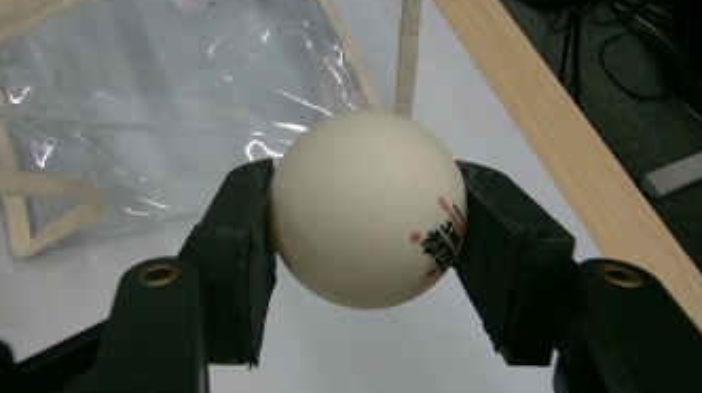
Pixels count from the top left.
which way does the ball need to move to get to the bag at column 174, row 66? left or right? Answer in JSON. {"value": "left"}
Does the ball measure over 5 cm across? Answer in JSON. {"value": false}
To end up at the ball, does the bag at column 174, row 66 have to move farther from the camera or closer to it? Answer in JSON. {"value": "closer"}
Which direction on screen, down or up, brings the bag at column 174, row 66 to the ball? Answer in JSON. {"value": "down"}
